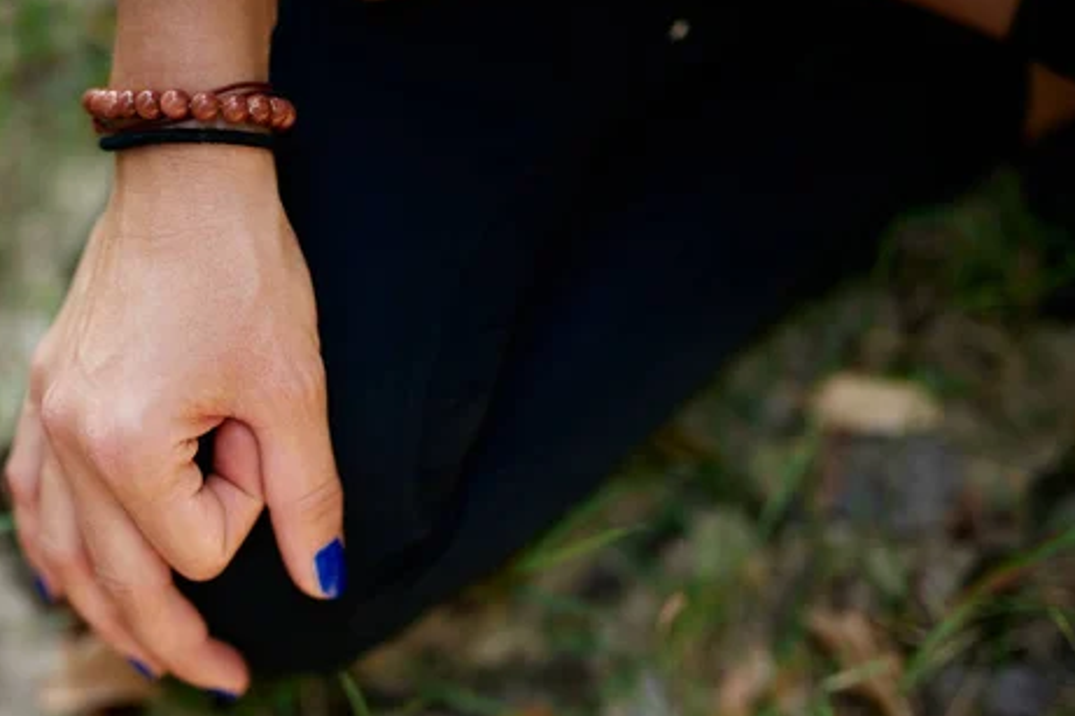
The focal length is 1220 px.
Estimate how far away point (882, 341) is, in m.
0.535
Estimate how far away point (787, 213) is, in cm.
46.0
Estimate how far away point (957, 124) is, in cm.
47.7
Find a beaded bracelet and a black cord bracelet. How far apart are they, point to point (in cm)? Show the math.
Beaded bracelet: pixel (190, 108), depth ≈ 37.4 cm
Black cord bracelet: pixel (185, 138), depth ≈ 37.4 cm
Difference across the image ≈ 0.9 cm
Depth difference = 37.4 − 37.4 = 0.0 cm
Total distance = √(difference across the image² + depth difference²) = √(0.9² + 0.0²) = 0.9 cm
